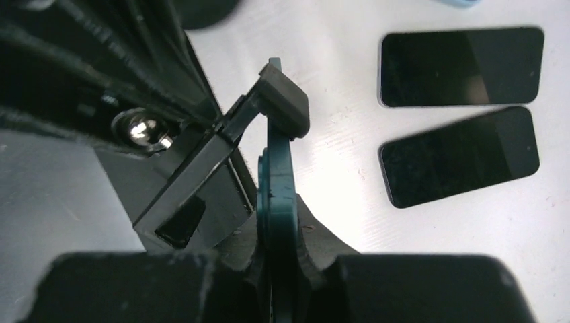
(1) Work out how far the surface at (448, 260) is from the camera's viewpoint.
(a) 0.06 m (b) 0.03 m
Solution: b
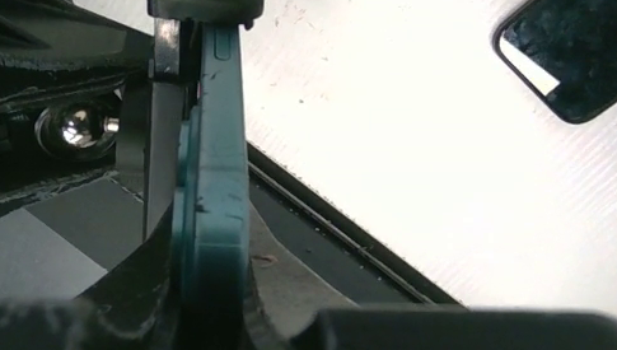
(2) Work out how far the surface at (266, 294) is from the camera's viewpoint.
(a) 0.04 m (b) 0.08 m
Solution: b
